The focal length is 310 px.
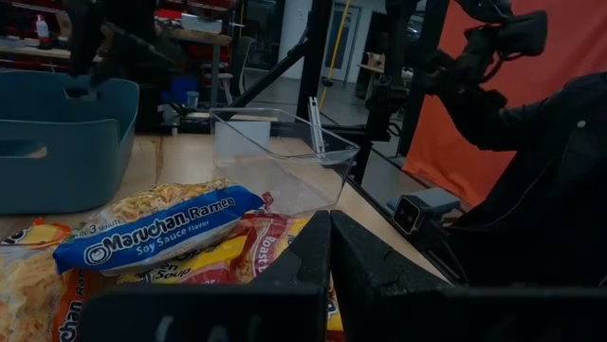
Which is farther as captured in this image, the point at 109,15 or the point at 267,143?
the point at 267,143

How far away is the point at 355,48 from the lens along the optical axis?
4.829 m

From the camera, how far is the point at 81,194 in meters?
0.362

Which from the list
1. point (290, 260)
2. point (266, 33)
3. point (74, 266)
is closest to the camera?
point (290, 260)

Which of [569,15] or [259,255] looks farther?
[569,15]

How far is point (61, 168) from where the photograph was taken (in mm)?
339

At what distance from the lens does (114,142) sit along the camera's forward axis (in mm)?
372

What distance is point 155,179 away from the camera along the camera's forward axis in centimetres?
48.5

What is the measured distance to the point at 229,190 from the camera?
245mm

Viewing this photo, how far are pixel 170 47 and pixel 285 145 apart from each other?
0.333m

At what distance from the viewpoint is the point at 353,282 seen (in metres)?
0.076

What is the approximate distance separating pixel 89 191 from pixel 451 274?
0.452 meters

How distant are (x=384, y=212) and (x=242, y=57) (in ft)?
9.674

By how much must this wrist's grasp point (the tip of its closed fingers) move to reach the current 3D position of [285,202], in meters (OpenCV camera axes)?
(-0.040, 0.022, 0.323)

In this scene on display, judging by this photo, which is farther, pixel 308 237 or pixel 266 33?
pixel 266 33

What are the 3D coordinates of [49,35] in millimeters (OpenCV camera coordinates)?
(-2255, -1213, 2674)

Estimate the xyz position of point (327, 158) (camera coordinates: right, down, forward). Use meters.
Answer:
(0.029, -0.020, 0.407)

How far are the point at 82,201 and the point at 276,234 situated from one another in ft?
0.848

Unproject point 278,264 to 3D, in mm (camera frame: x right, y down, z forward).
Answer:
(-6, 20, 66)

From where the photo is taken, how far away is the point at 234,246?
24.1 centimetres

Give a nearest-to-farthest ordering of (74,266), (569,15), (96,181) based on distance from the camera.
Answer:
(74,266), (96,181), (569,15)

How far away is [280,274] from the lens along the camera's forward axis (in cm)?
6.2

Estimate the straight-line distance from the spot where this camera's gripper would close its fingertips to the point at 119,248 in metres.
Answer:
0.163

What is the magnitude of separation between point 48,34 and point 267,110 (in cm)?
316.8

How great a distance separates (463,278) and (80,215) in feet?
1.534

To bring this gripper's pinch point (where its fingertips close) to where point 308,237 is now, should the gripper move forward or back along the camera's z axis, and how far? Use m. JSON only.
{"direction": "back", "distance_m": 0.029}

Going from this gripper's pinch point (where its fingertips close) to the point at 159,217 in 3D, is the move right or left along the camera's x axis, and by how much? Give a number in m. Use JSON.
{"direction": "left", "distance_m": 0.114}
